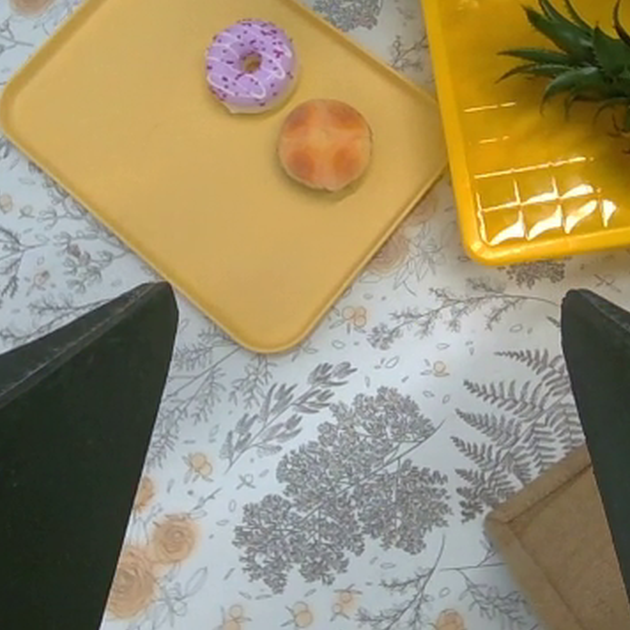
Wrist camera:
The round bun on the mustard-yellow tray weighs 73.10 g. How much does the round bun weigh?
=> 73.10 g
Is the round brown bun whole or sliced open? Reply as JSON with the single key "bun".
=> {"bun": "whole"}
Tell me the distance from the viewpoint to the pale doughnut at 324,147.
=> 47.3 centimetres
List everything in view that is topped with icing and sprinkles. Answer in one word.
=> Doughnut
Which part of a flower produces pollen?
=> The anther
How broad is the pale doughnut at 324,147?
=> 6.5 centimetres
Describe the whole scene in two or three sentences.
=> Two yellow trays rest on a white cloth printed with grey plants and orange flowers. One holds a lilac-iced doughnut and a round bun, while the glossier one has spiky green leaves over it. Dark gripper fingers come in from both sides, and a corner of brown fabric shows at the lower right.
